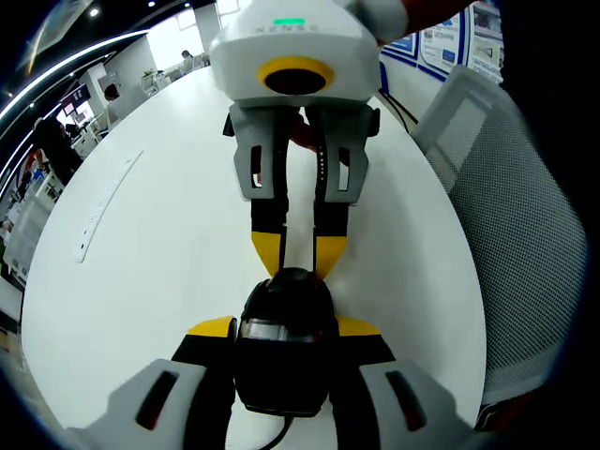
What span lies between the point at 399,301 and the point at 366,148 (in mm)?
214

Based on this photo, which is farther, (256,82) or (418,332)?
(418,332)

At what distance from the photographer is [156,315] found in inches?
5.83

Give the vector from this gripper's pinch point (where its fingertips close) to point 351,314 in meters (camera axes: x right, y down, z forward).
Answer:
(0.044, 0.010, 0.027)

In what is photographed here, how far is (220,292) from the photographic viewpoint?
0.529 ft

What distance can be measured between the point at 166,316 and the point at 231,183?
172 mm

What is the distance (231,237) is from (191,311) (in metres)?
0.08

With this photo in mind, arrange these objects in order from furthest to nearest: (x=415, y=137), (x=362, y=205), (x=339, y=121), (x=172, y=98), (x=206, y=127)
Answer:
(x=172, y=98)
(x=206, y=127)
(x=415, y=137)
(x=362, y=205)
(x=339, y=121)

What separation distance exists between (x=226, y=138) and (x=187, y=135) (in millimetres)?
115

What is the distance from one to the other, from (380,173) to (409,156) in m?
0.08

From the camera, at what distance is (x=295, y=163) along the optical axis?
246mm

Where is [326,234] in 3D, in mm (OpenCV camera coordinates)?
(23, 4, 127)

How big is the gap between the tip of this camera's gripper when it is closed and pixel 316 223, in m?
0.07

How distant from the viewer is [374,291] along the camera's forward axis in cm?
15.1

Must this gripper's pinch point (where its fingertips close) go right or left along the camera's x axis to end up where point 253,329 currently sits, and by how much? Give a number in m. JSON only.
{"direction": "left", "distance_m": 0.019}

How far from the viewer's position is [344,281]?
159 millimetres

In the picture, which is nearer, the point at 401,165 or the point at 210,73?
the point at 401,165

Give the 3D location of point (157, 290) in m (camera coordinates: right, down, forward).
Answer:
(-0.139, 0.063, 0.163)

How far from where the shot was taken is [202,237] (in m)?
0.19

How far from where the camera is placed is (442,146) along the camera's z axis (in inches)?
9.42

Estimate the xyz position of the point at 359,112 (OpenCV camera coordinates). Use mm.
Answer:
(40, -68, 97)

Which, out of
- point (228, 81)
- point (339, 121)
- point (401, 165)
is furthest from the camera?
point (401, 165)

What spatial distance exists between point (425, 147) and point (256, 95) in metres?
0.34

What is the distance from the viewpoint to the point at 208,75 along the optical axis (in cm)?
80.1

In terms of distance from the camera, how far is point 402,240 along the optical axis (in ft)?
0.57

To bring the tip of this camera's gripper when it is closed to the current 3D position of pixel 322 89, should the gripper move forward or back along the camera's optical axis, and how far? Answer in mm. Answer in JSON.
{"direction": "back", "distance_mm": 47}

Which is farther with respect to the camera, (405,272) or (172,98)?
(172,98)
